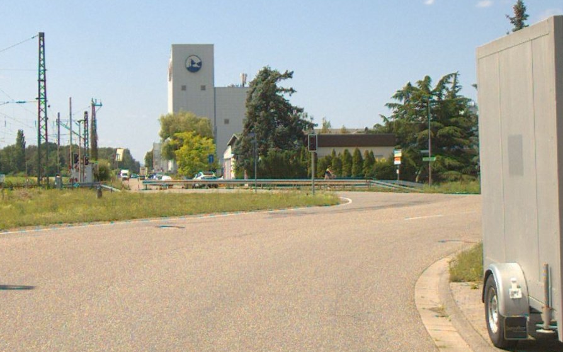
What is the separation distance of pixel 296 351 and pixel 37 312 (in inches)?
131

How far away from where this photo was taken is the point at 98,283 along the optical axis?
516 inches

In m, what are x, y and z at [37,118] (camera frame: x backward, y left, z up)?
(-72.14, 17.49, 3.93)

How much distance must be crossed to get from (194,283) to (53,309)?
2.87 m

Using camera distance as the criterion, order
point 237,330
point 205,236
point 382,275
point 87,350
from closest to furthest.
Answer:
point 87,350
point 237,330
point 382,275
point 205,236

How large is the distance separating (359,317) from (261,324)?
1.19m

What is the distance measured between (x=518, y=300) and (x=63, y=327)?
421cm

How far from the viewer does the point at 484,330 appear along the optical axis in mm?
9715

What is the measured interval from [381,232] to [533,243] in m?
15.2

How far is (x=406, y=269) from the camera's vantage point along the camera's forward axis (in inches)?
614

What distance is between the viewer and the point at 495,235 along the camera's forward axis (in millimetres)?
10105

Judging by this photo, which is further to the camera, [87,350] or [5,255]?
[5,255]

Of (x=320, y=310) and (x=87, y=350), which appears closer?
(x=87, y=350)

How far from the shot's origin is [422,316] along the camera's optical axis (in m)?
10.7

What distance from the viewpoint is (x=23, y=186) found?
69110 millimetres

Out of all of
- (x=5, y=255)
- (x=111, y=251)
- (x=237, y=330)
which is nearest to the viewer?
(x=237, y=330)

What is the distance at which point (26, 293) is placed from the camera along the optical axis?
470 inches

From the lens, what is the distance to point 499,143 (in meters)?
9.76

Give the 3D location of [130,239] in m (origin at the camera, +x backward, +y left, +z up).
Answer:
(-20.50, 3.06, -1.23)

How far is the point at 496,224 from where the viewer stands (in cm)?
1006

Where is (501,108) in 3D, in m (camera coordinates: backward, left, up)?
(-9.64, -2.05, 0.60)

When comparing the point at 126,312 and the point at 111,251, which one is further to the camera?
the point at 111,251

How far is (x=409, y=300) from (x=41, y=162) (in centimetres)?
6385
